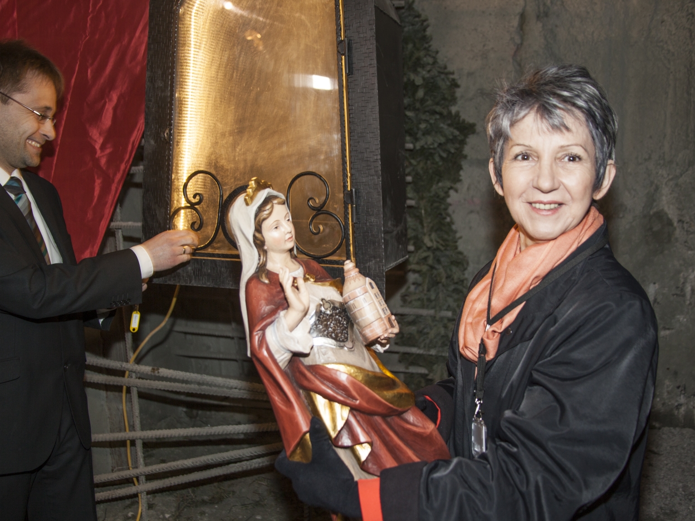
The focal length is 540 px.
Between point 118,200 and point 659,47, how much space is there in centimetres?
326

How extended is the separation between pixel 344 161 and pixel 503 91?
639 mm

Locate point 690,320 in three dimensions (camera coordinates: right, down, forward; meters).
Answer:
(2.12, 0.37, 3.29)

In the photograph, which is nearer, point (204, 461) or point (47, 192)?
point (47, 192)

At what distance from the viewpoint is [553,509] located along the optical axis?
107cm

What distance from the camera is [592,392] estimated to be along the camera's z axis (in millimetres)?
1088

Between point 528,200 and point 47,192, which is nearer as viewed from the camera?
point 528,200

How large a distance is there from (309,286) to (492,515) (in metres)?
0.65

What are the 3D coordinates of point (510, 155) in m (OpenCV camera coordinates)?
(0.40, -0.26, 1.33)

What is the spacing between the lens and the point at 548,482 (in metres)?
1.07

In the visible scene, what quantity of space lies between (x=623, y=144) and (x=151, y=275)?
279 cm

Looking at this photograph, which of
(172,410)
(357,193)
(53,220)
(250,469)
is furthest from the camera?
(172,410)

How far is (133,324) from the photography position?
230 centimetres

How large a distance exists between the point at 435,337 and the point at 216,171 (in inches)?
70.2

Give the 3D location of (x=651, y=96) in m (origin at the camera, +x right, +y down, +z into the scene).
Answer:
(1.78, -0.96, 3.13)

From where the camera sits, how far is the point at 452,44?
3385mm

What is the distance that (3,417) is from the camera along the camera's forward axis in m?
1.88

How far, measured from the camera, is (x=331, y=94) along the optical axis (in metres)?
1.88

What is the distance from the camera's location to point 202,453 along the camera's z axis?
12.6ft

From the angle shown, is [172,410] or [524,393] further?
[172,410]

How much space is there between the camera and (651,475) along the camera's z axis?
312 centimetres

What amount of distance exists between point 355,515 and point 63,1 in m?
2.70

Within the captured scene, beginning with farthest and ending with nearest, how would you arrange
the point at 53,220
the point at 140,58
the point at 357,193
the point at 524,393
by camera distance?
1. the point at 140,58
2. the point at 53,220
3. the point at 357,193
4. the point at 524,393
